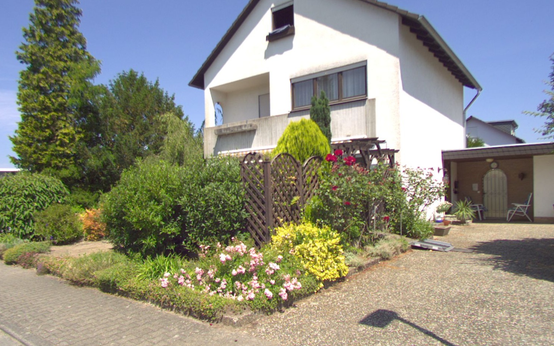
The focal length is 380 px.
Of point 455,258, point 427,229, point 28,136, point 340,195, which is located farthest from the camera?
point 28,136

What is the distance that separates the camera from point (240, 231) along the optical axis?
20.1ft

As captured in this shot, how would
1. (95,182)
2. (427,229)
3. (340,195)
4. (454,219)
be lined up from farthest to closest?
(95,182) > (454,219) > (427,229) > (340,195)

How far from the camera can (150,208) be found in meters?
6.64

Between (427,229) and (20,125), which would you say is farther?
(20,125)

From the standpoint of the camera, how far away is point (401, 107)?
11.0m

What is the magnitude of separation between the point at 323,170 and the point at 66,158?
14322 millimetres

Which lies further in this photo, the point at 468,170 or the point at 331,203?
the point at 468,170

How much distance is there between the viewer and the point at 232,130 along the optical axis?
14092 mm

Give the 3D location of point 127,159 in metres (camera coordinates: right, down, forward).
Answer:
(-6.95, -0.59, 17.32)

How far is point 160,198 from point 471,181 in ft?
46.1

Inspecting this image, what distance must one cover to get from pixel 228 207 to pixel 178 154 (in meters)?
10.6

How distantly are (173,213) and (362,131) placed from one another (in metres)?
6.67

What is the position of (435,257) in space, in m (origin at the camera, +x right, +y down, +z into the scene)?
(3.14, 1.64, 7.58)

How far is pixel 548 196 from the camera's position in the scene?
13.7 metres

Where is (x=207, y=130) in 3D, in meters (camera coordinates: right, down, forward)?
(-2.86, -1.67, 15.30)

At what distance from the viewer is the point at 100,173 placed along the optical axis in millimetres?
17135

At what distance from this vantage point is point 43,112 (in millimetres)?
16858

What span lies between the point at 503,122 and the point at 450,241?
1549 inches

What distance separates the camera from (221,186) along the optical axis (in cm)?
623

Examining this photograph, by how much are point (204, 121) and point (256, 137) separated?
3.84 metres

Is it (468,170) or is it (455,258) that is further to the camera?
(468,170)

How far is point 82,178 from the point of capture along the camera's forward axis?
17119 millimetres
